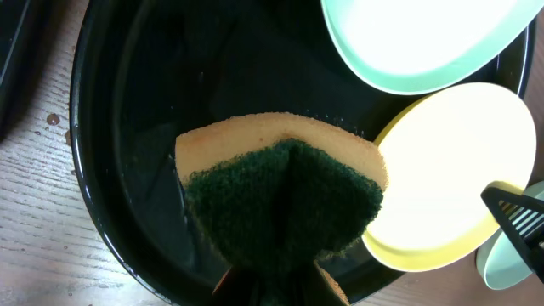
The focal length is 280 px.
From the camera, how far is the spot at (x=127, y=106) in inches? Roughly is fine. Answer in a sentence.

That's 6 in.

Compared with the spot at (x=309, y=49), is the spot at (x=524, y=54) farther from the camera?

yes

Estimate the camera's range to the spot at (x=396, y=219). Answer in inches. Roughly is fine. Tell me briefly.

Somewhere near 11 in.

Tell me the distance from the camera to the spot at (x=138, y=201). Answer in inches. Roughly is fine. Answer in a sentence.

Its depth is about 7 in.

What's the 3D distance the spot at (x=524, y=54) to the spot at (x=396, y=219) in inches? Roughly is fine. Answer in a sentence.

It comes to 7 in.

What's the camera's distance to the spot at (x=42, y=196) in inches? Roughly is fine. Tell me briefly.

Somewhere near 6 in.

